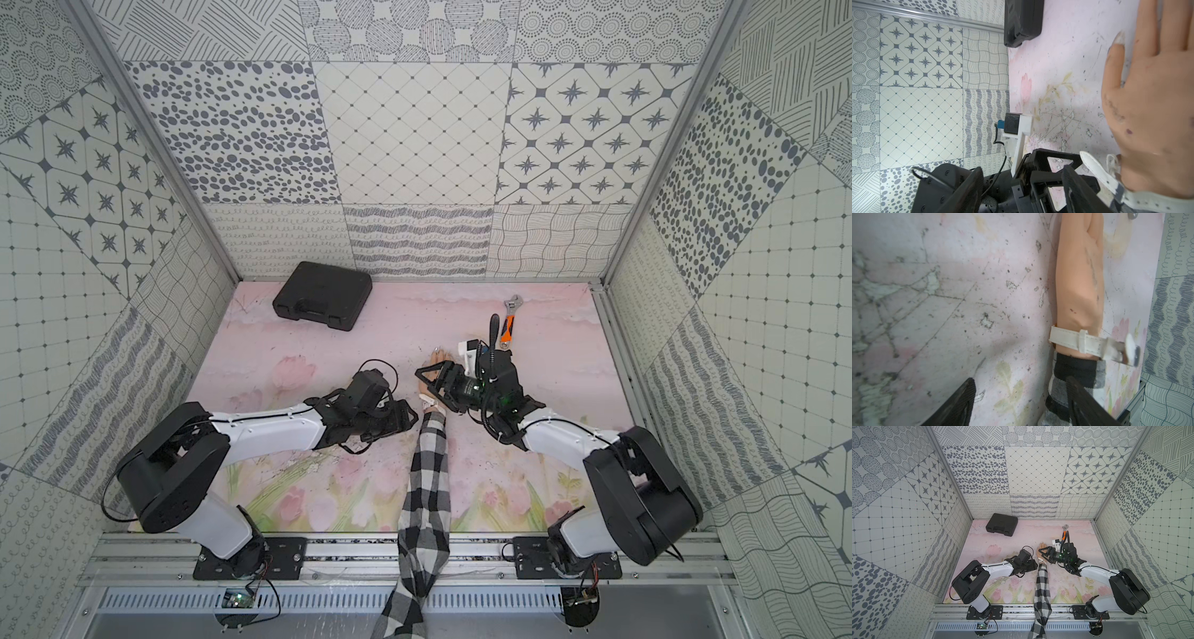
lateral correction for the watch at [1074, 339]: Right
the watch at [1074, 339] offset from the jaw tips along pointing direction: 3 cm
